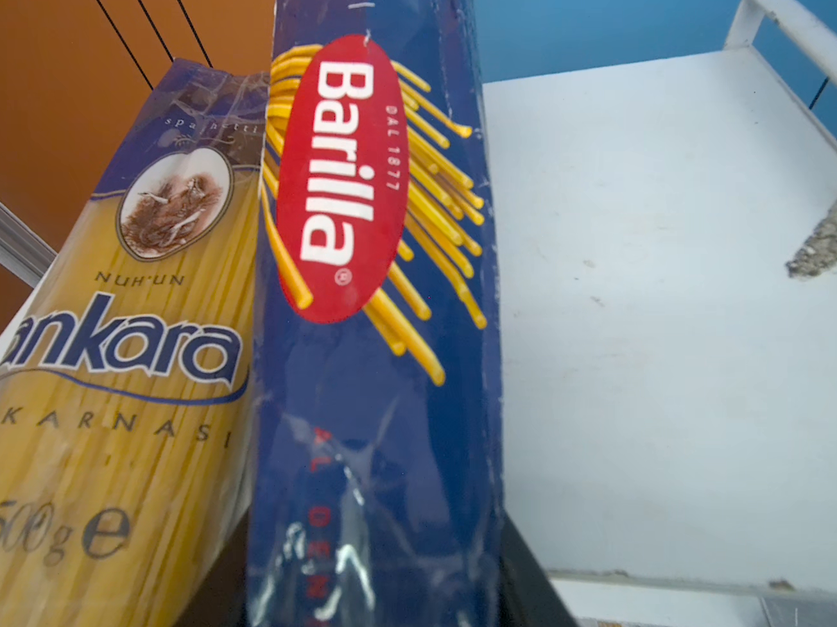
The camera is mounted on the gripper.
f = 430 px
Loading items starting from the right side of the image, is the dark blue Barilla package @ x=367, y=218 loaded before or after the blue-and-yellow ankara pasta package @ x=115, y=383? before
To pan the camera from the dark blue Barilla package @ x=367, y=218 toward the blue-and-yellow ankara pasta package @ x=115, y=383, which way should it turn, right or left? left
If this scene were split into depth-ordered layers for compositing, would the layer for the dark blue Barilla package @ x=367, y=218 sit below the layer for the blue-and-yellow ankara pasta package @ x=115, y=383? no
